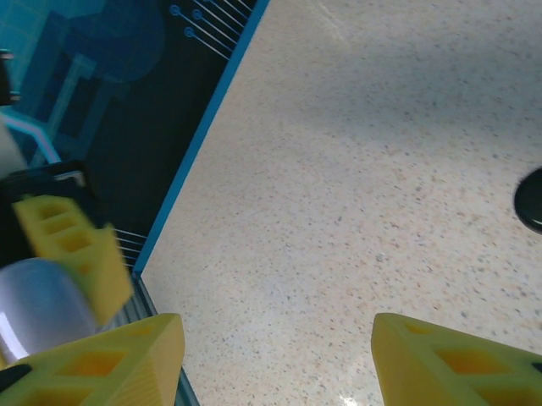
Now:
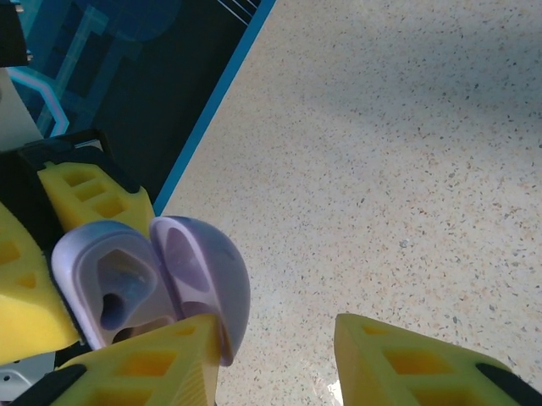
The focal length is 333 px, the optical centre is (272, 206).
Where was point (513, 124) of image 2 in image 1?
[469, 138]
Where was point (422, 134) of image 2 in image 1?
[389, 152]
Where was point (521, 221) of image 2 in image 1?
[483, 228]
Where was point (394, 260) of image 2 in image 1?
[371, 275]
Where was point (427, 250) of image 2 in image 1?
[401, 262]
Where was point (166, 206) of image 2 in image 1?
[160, 236]
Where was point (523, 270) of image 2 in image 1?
[489, 275]
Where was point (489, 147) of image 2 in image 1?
[450, 160]
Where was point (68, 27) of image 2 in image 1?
[58, 74]
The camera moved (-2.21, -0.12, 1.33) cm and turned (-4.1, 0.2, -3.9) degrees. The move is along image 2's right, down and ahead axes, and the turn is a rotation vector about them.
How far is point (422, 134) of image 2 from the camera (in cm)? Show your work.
In image 1: (389, 152)
Lens distortion: small
With the camera's turn undone = (389, 152) rotated by (4.1, -0.2, 3.9) degrees = (394, 136)
Shift in x = 394 - 422 = -28 px
Pixels from centre = 394 - 272 = 122 px
Depth = (focal length · move right - pixels from centre · move ahead) / shift = (333 · (-2.21) - 122 · 1.33) / (-28) = (-735.93 - 162.26) / (-28) = -898.19 / (-28) = 32.1 cm
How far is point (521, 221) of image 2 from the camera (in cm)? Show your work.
In image 1: (483, 228)
Lens distortion: small
With the camera's turn undone = (483, 228) rotated by (4.1, -0.2, 3.9) degrees = (479, 218)
Shift in x = 479 - 521 = -42 px
Pixels from centre = 479 - 272 = 207 px
Depth = (focal length · move right - pixels from centre · move ahead) / shift = (333 · (-2.21) - 207 · 1.33) / (-42) = (-735.93 - 275.31) / (-42) = -1011.24 / (-42) = 24.1 cm
